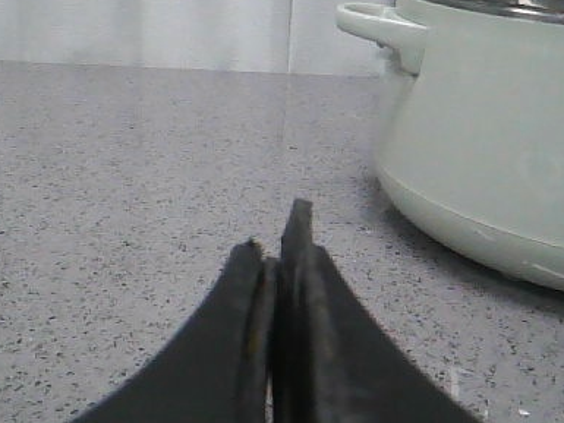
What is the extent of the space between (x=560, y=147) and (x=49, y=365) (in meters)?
0.223

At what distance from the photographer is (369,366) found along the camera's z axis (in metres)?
0.083

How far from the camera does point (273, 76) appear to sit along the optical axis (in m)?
0.758

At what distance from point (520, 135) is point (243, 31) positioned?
49.8cm

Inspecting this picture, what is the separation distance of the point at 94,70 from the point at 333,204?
403 mm

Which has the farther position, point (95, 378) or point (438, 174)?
point (438, 174)

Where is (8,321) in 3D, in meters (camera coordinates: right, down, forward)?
(-0.114, 0.045, 0.307)

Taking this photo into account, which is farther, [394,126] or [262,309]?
[394,126]

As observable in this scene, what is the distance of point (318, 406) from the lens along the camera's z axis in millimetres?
79

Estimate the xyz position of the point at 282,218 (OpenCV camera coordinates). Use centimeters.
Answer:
(0.0, 0.4, 41.8)

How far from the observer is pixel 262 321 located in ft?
0.353

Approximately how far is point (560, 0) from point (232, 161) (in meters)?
0.266

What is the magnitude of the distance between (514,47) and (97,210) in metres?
0.244

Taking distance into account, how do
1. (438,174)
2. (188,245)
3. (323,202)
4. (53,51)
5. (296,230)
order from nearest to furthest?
(296,230), (438,174), (188,245), (323,202), (53,51)

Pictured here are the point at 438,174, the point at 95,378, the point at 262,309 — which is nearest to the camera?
the point at 262,309

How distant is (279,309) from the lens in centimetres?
12.1

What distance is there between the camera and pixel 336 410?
7.4 centimetres

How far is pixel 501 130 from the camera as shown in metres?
0.317

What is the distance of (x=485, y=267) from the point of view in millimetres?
374

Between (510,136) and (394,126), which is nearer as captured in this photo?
(510,136)

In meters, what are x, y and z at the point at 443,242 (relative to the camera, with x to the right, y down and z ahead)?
(0.082, 0.015, 0.369)

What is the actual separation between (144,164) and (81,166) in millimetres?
41

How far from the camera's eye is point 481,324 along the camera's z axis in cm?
32.3
